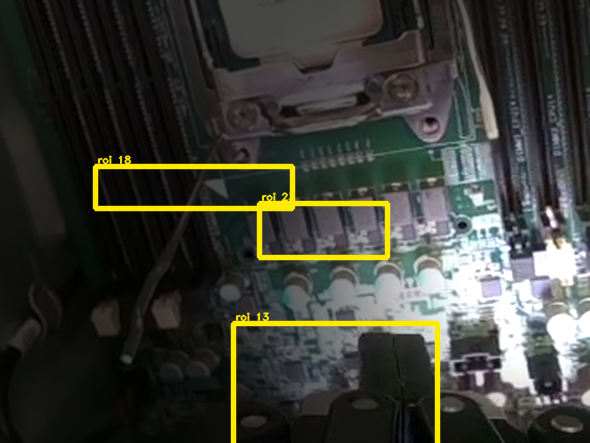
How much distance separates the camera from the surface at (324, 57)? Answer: It's roughly 18.2 cm from the lens.
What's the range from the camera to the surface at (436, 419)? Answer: The surface at (436, 419) sits about 10.7 cm away.
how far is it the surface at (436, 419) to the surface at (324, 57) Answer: 10.7 cm or so.
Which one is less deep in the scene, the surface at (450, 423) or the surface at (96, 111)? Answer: The surface at (450, 423) is closer to the camera.
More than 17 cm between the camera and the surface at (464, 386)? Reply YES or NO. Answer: YES
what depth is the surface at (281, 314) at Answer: I'd estimate 22.4 cm.
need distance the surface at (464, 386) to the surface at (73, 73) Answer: Roughly 15.4 cm.
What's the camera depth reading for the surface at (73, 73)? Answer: Estimated at 20.3 cm.
